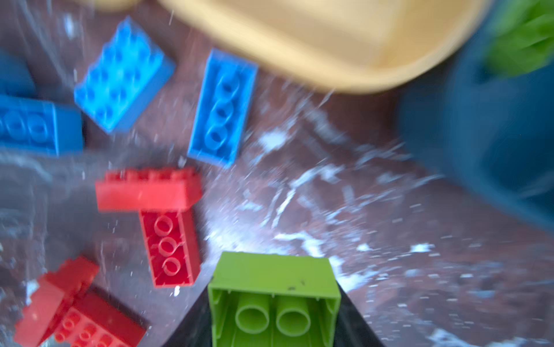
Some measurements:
Operator: depth of the lime green lego near x=274, y=282
Give it in cm. A rough figure will do. Just the number.
Robot: 7
Operator: How far is the surface at x=409, y=140 from where the picture was taken? Give it in cm. A rough figure will do. Just the number.
Robot: 14
Operator: Calculate the distance from the surface at x=409, y=140 to the lime green lego near x=274, y=282. Give it in cm. A rough figure will do. Just the number.
Robot: 13
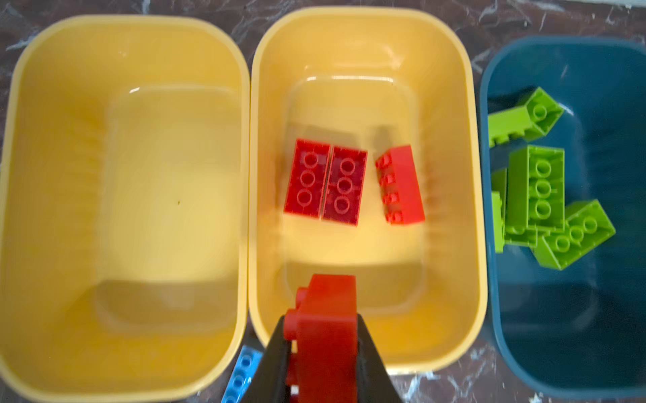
Operator: depth of the red lego near x=329, y=296
Give it in cm. A rough figure will do. Just the number.
Robot: 8
Operator: How far is the surface at x=299, y=324 from where the picture was taken? Give it in cm. A rough figure will do. Just the number.
Robot: 7
Operator: Calculate the distance from the surface at x=84, y=219 to the surface at x=299, y=324. Give it in cm. A rough figure will do. Just the number.
Robot: 24
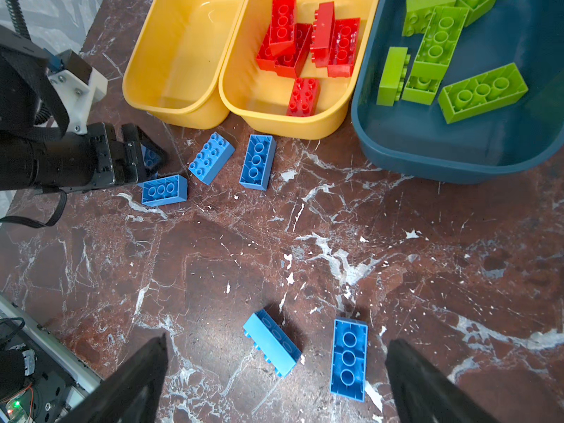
Operator: depth of the studs-up lego near x=211, y=157
Give it in cm. A rough figure will do. Just the number.
Robot: 33
Operator: How far is the surface at x=429, y=74 from where the picture was taken? Give it in cm. A rough figure will do. Just the number.
Robot: 26
Operator: Calculate the distance from the hollow-up lego near x=163, y=189 to the flat lego near x=348, y=360. Give it in cm. A rough figure will do. Just the number.
Robot: 31
